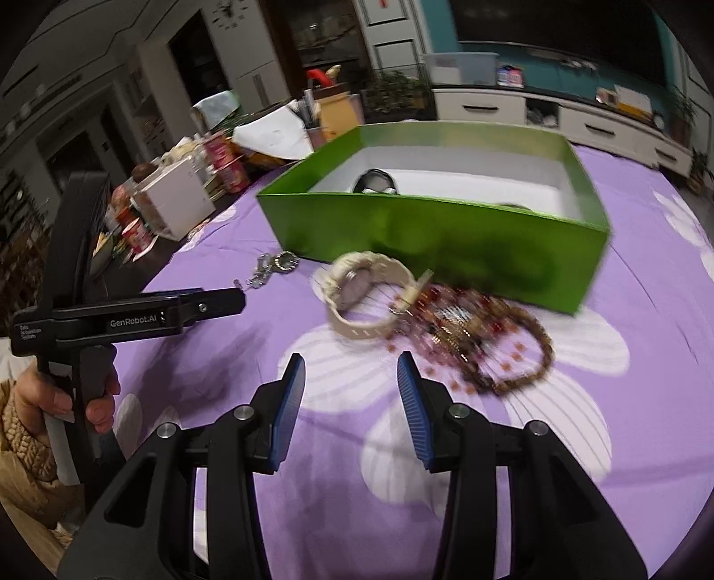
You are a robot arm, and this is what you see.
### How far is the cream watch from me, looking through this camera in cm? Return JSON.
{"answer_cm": 21}

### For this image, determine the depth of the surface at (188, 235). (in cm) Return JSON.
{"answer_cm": 41}

